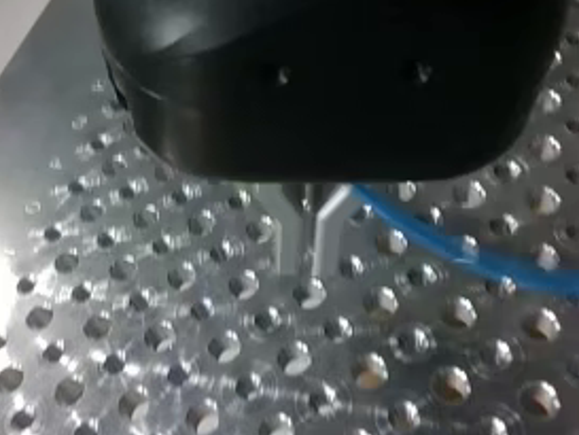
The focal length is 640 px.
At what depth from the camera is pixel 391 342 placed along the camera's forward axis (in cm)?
17.2

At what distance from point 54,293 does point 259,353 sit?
0.071 meters

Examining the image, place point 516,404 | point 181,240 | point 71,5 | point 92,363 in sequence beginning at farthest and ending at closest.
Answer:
point 71,5 → point 181,240 → point 92,363 → point 516,404

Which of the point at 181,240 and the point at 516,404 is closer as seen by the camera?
the point at 516,404

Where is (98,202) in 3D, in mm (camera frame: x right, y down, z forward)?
(-66, -5, 219)

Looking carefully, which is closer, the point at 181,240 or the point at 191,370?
the point at 191,370

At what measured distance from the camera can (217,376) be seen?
6.82 inches

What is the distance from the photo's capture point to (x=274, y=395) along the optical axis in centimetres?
16.8

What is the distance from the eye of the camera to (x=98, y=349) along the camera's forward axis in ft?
0.604

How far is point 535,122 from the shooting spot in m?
0.210

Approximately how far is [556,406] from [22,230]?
0.561 ft

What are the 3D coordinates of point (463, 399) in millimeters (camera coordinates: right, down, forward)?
(43, 45, 160)

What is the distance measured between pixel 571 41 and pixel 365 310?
124 mm

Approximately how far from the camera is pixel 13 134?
24.6cm

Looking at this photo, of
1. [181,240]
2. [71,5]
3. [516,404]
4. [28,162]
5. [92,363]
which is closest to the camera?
[516,404]

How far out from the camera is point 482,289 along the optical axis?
0.581 ft

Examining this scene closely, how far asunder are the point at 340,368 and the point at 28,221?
120mm

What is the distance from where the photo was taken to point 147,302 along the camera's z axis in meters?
0.191

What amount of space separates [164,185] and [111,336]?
0.057 metres

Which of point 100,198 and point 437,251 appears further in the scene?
point 100,198

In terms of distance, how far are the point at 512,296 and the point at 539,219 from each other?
0.088 feet

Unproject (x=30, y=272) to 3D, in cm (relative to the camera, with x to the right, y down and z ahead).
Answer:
(-8.4, 1.8, 20.5)

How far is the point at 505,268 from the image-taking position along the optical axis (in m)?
0.180
